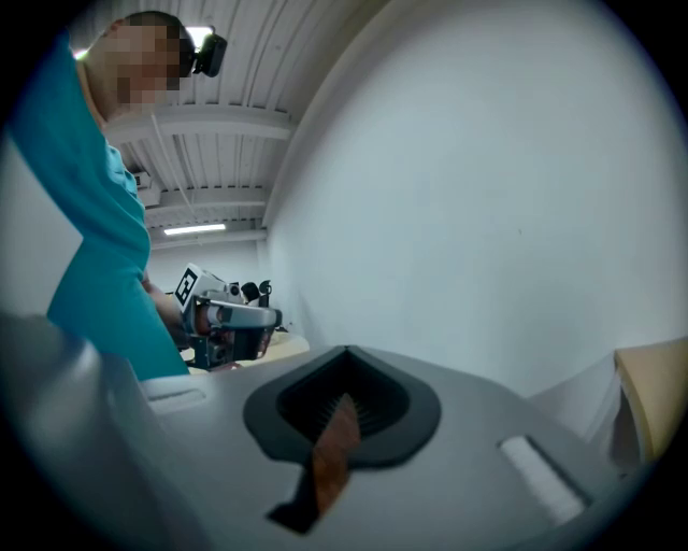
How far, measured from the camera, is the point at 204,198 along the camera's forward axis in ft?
6.700

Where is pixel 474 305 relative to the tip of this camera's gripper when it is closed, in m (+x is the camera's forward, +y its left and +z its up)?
(0.373, -0.465, -0.065)

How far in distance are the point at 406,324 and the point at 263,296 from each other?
1722 millimetres

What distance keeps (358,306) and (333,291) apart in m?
0.304

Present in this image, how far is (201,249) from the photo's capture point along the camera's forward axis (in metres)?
3.321

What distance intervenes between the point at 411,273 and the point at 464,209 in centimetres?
34.2

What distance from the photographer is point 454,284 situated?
0.540 meters

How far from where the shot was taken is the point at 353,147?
0.862 m

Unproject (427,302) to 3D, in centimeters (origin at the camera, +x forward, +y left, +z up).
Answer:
(64.5, -35.3, -13.4)

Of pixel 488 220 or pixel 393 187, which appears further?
pixel 393 187

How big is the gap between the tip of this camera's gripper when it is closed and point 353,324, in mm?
1072

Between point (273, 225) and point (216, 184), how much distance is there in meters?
1.226

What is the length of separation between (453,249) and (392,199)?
1.183 ft

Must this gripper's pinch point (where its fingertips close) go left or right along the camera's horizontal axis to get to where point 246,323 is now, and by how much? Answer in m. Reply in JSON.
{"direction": "left", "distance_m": 0.125}

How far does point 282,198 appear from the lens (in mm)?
2170

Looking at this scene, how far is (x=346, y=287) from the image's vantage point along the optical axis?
3.728ft

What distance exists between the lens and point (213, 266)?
346.3cm

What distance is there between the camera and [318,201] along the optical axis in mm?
1297

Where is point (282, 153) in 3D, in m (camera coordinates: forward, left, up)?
(1.691, 0.775, 1.468)

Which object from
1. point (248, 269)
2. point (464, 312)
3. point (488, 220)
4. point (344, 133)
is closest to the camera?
point (488, 220)

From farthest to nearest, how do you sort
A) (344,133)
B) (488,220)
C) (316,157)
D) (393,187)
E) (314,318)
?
(314,318) > (316,157) > (344,133) > (393,187) > (488,220)

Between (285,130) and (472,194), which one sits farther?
(285,130)

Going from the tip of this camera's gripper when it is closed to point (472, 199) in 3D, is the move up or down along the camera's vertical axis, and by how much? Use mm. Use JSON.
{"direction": "up", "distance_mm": 293}

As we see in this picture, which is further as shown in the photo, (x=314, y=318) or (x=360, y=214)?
(x=314, y=318)

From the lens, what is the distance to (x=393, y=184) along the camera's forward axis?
0.692 metres

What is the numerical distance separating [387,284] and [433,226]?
368 mm

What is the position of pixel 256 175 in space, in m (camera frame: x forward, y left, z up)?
(2.215, 1.420, 1.538)
